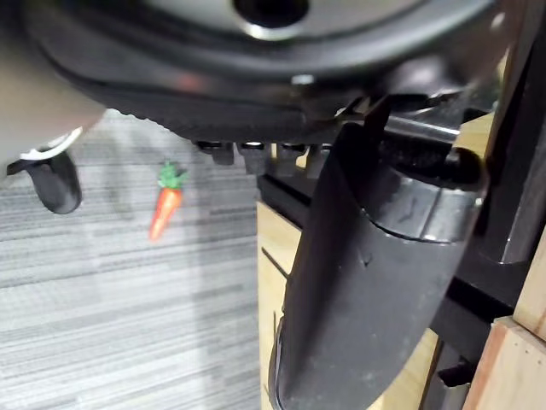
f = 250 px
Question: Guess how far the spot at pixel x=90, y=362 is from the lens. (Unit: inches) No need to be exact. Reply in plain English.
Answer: Along the camera's viewing axis, the spot at pixel x=90, y=362 is 27 inches out.

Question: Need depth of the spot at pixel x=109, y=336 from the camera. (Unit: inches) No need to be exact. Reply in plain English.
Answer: The camera is separated from the spot at pixel x=109, y=336 by 27 inches.

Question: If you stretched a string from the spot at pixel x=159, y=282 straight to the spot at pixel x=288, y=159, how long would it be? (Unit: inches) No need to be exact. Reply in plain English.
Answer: As the crow flies, the spot at pixel x=159, y=282 to the spot at pixel x=288, y=159 is 27 inches.

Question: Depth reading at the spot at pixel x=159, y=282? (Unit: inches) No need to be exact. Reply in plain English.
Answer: From where the picture was taken, the spot at pixel x=159, y=282 is about 27 inches away.

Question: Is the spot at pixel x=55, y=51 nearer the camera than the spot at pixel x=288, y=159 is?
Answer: yes

